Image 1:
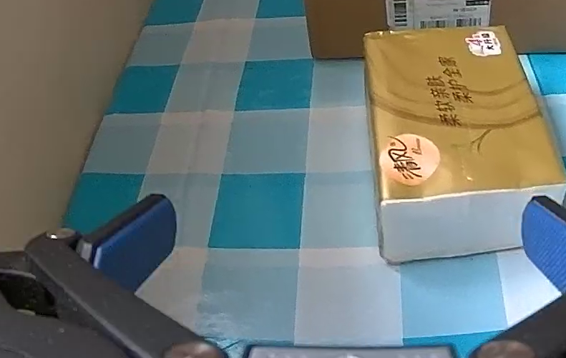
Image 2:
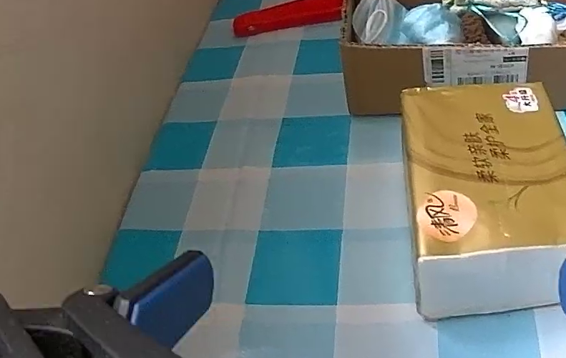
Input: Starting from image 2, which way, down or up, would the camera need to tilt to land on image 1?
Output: down
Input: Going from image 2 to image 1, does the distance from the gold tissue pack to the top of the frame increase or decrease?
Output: decrease
